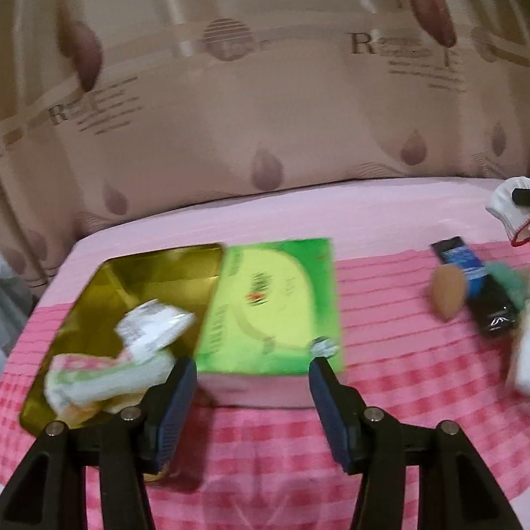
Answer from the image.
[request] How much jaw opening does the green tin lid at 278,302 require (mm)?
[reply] Roughly 93 mm.
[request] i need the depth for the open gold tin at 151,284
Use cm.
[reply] Roughly 33.0 cm.
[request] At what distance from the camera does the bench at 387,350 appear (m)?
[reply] Roughly 0.205 m.
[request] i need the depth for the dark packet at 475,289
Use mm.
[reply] Roughly 206 mm.
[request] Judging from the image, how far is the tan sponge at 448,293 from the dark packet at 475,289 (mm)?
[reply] Roughly 50 mm.
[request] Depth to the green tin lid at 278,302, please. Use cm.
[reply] Roughly 18.2 cm.
